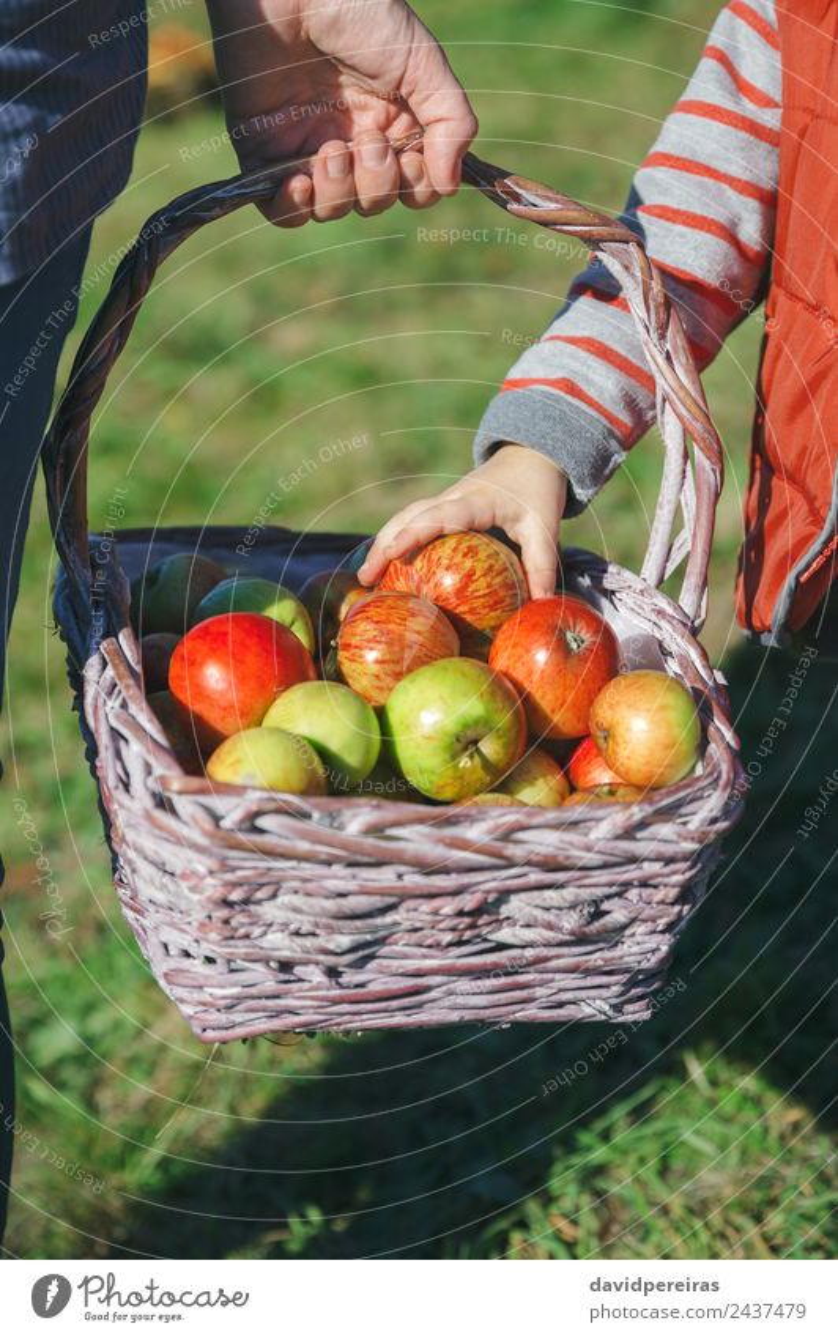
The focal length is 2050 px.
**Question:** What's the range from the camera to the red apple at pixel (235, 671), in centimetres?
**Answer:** 99 centimetres.

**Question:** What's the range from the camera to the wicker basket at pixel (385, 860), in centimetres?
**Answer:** 86 centimetres.

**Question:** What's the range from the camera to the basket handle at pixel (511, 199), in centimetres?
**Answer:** 101 centimetres.

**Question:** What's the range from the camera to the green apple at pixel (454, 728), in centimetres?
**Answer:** 98 centimetres.

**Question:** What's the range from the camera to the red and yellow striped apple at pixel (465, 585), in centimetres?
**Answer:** 108 centimetres.

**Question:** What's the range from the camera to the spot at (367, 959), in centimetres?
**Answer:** 90 centimetres.

